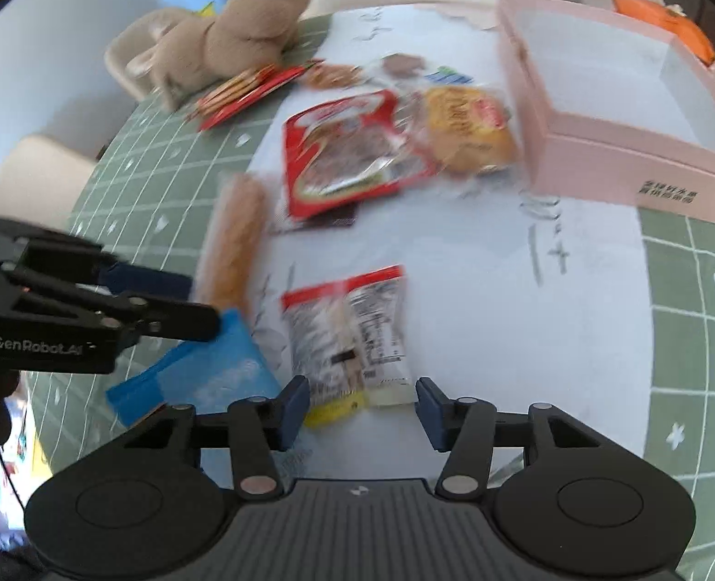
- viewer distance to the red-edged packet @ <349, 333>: 0.187 m.
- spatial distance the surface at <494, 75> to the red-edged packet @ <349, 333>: 0.261 m.
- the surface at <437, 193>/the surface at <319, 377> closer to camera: The surface at <319, 377>.
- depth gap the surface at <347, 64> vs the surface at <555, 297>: 0.136 m.
